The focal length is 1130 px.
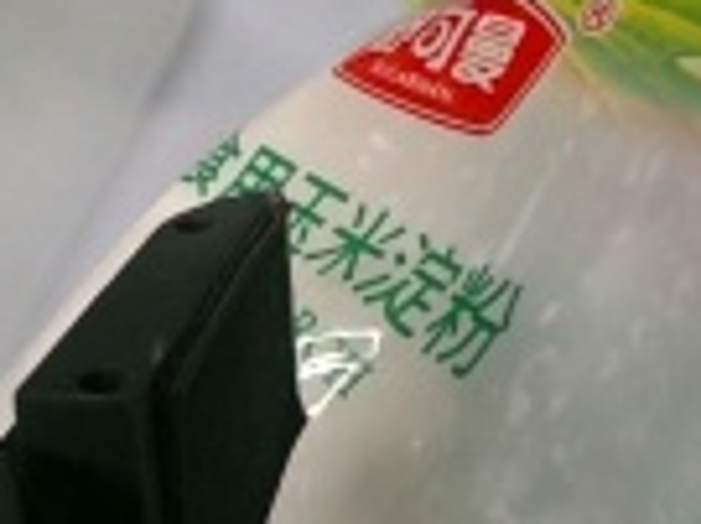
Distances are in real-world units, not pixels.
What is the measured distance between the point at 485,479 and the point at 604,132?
0.04m

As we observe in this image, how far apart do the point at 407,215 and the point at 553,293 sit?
0.03m

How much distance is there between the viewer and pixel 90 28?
20.3 centimetres

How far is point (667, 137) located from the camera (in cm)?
10.5

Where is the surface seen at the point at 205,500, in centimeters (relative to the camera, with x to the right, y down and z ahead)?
(-0.9, 1.6, 7.9)

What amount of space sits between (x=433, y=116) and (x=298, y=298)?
0.087 feet

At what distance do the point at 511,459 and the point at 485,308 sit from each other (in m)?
0.02

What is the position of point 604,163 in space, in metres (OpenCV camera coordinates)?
(0.026, -0.010, 0.111)

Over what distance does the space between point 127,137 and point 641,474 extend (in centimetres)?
14.9

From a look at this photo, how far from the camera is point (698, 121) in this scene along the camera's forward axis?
0.10m

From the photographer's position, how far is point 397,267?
0.415 feet

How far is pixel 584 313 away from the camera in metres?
0.10

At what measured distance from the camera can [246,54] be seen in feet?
0.74

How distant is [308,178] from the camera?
0.15 metres

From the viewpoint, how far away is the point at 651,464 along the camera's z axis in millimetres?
89

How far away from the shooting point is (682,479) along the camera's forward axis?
86 mm

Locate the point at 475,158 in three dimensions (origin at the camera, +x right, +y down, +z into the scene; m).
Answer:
(0.014, -0.012, 0.126)
